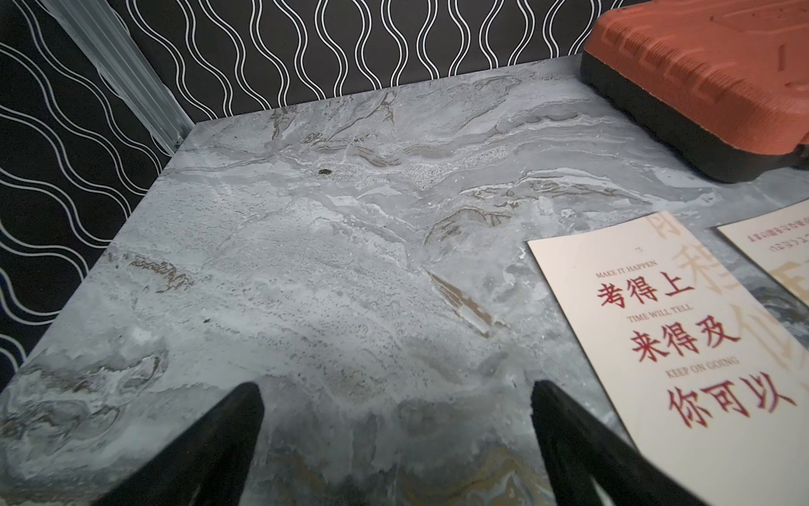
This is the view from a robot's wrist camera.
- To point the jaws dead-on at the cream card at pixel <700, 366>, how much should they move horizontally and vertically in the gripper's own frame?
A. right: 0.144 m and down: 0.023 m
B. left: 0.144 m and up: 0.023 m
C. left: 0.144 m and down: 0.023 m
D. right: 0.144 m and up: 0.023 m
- A
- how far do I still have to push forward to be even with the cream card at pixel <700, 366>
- 0.032 m
